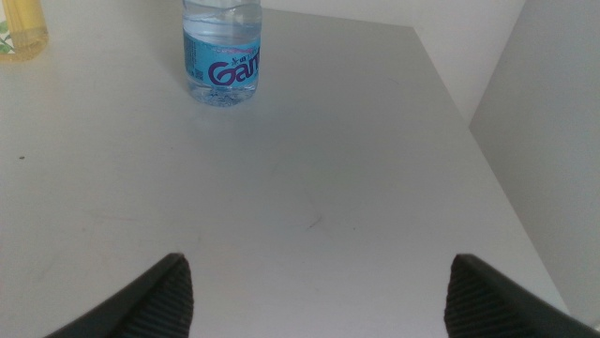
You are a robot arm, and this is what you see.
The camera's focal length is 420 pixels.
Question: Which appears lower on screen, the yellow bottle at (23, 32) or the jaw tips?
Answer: the jaw tips

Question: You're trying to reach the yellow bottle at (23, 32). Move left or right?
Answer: left

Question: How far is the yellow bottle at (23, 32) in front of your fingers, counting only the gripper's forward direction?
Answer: around 31.8 cm

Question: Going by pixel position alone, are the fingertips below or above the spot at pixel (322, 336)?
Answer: above

